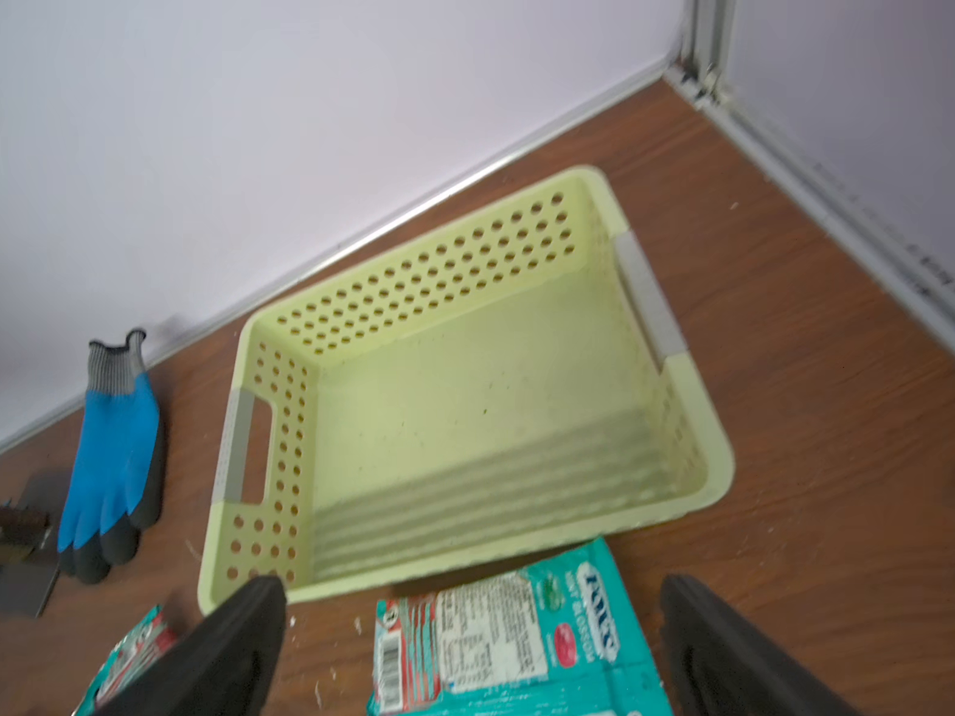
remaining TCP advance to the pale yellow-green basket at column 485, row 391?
About 8.8 in.
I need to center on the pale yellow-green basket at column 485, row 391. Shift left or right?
It's right for the pale yellow-green basket at column 485, row 391.
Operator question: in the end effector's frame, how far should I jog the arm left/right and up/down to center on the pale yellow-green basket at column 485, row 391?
You'd move 0.9 in to the right and 2.9 in down.
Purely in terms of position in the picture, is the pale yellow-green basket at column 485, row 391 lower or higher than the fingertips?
In the picture, the pale yellow-green basket at column 485, row 391 appears higher than the fingertips.
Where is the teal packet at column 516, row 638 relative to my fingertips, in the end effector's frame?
In the gripper frame, the offset from the fingertips to the teal packet at column 516, row 638 is 1.3 in to the right, 5.4 in down and 3.1 in forward.
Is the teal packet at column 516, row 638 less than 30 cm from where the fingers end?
Yes.
